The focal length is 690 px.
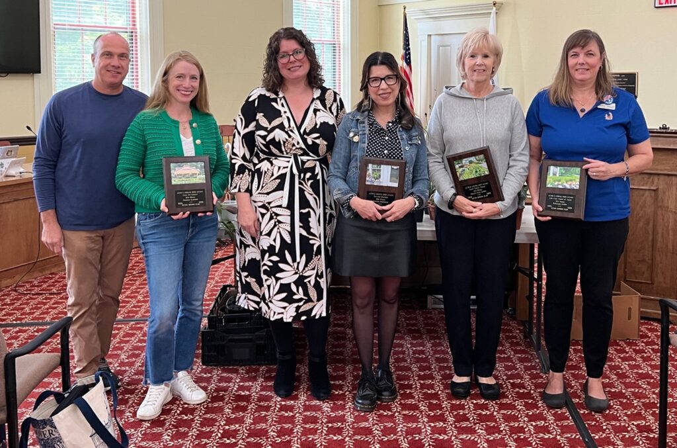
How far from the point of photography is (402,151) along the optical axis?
294 centimetres

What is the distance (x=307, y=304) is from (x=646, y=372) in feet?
5.88

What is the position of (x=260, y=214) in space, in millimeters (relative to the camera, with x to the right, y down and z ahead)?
(-341, -43, 3010)

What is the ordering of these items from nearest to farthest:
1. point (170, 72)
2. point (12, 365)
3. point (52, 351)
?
1. point (12, 365)
2. point (170, 72)
3. point (52, 351)

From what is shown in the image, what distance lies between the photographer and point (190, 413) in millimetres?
3047

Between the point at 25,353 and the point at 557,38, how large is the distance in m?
7.25

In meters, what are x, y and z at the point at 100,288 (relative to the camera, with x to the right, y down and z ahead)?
(-1.10, 0.30, 3.18)

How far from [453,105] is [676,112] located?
5017mm

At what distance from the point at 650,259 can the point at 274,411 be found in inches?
104

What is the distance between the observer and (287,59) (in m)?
2.90

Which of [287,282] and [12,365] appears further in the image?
[287,282]

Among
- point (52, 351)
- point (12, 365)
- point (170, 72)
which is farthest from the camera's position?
point (52, 351)

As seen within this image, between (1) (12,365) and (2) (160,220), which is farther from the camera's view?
(2) (160,220)

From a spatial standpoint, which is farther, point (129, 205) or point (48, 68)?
point (48, 68)

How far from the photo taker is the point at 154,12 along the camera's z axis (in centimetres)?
709

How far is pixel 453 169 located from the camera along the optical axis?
294 centimetres

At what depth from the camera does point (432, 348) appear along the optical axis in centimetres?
389

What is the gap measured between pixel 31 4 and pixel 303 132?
4.50 meters

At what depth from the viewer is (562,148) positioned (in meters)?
2.89

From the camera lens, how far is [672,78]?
7012 mm

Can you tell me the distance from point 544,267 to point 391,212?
782mm

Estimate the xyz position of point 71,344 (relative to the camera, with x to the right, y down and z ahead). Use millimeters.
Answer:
(-1523, 687, 3945)

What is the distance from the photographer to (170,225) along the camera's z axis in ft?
9.43
